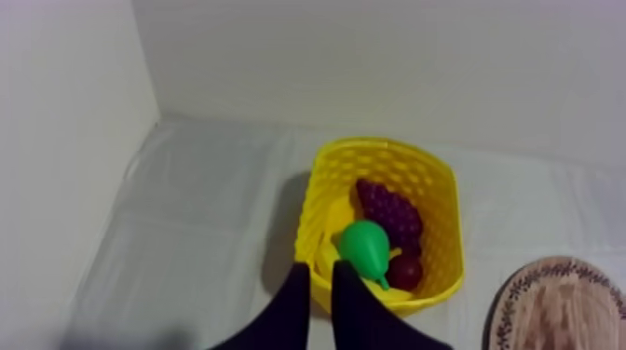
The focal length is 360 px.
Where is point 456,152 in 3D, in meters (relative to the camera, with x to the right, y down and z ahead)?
(0.268, -0.049, 0.631)

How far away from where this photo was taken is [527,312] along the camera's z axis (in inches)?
16.64

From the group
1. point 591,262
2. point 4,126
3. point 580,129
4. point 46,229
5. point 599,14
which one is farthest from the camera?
point 580,129

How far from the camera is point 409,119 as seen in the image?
627mm

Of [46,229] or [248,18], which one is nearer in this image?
[46,229]

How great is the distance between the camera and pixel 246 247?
0.495 meters

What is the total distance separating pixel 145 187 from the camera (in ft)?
1.806

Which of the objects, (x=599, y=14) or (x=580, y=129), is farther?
(x=580, y=129)

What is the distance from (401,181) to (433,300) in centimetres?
21.6

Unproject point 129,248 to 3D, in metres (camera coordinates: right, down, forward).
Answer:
(-0.271, 0.104, 0.479)

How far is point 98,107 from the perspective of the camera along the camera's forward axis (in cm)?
45.4

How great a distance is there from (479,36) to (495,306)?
0.409m

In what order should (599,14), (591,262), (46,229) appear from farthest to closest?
(591,262), (599,14), (46,229)

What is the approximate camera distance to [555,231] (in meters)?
0.518

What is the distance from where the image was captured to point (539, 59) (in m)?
0.498

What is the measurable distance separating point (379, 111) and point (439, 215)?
23.6cm

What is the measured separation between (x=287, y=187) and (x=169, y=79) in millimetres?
305

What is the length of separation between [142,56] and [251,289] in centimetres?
44.0

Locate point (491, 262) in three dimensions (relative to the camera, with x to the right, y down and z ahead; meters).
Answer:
(0.269, 0.128, 0.485)

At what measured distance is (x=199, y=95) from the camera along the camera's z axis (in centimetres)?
63.6

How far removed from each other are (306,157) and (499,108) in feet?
1.183

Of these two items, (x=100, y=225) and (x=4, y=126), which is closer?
(x=4, y=126)

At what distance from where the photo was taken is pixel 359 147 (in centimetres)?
50.0
